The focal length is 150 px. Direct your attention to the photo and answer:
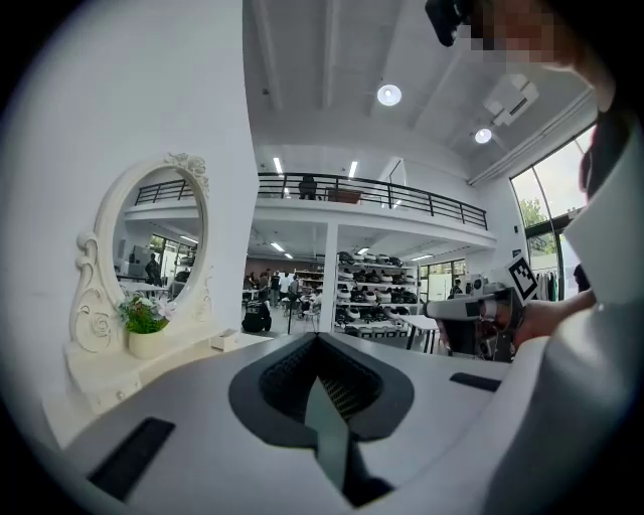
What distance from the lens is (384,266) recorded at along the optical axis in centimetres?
315.5

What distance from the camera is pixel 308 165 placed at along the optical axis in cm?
466.1

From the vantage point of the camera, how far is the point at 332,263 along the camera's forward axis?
3057mm

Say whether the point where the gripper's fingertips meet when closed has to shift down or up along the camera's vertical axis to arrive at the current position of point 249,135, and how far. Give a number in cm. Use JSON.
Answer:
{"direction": "up", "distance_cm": 102.9}

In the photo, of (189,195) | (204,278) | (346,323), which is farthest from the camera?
(346,323)

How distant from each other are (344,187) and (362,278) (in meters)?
2.29

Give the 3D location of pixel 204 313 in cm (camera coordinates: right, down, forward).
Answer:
(-61.2, 29.8, 67.0)

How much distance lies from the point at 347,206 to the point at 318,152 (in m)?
2.51

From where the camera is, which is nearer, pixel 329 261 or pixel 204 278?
pixel 204 278

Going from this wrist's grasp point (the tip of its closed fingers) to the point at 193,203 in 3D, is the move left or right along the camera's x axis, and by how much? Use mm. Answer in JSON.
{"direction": "left", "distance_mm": 615}

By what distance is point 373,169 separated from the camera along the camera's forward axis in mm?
4658

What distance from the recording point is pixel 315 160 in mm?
4467

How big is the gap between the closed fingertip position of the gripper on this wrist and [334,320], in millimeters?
3164

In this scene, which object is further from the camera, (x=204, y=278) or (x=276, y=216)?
(x=276, y=216)

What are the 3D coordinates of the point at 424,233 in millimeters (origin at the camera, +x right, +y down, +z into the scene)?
(2554, -580, 3274)

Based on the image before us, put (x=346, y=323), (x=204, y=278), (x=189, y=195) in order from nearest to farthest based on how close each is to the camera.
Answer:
(x=189, y=195), (x=204, y=278), (x=346, y=323)

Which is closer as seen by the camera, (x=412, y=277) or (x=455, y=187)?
(x=412, y=277)

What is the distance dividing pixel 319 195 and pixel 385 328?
3.47 m

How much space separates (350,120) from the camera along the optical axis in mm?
3142

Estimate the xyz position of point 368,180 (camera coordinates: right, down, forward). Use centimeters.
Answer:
(127.7, -201.0, 360.9)

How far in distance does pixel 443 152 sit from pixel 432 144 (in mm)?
477

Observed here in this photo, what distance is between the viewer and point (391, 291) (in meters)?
3.28

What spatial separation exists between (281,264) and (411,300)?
4.84 metres

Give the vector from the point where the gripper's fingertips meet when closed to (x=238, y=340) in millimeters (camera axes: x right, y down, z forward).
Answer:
(-428, 380, 571)

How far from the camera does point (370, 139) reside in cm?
347.8

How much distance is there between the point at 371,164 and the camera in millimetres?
4477

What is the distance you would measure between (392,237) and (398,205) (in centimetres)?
87.3
